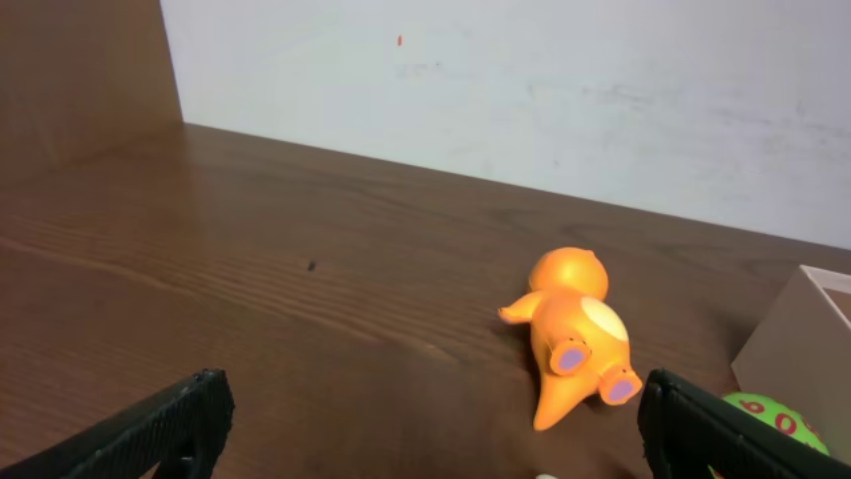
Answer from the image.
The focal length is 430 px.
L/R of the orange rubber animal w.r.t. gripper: right
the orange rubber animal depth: 10.5 inches
